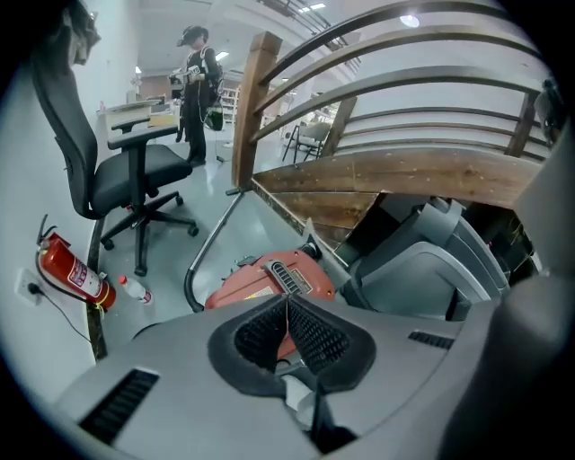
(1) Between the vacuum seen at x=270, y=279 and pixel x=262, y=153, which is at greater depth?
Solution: Pixel x=262, y=153.
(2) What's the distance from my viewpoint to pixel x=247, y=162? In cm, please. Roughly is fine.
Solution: 110 centimeters.
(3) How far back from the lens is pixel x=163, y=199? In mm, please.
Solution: 747 millimeters.
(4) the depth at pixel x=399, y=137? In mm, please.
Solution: 1206 millimeters.
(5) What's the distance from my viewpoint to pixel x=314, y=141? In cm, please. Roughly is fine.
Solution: 187 centimeters.
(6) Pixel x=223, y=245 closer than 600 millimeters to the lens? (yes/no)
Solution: No.
